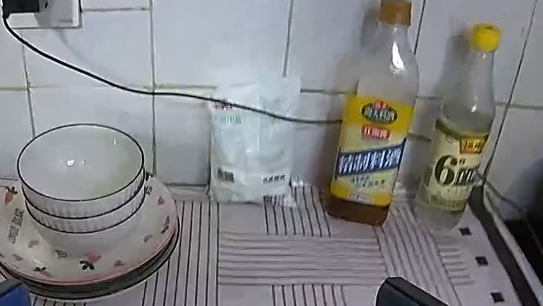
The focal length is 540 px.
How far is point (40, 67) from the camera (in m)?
0.604
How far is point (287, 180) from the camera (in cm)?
62.2
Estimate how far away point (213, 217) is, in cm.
62.6
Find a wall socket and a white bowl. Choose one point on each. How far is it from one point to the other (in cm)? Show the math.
Wall socket: at (63, 14), depth ~ 56.5 cm
White bowl: at (74, 171), depth ~ 52.6 cm
Offset in the image plane ~ 17.4 cm
Depth offset = 56.5 - 52.6 = 3.9 cm
Straight-line distance = sqrt(offset in the image plane**2 + depth offset**2) = sqrt(17.4**2 + 3.9**2) = 17.8 cm
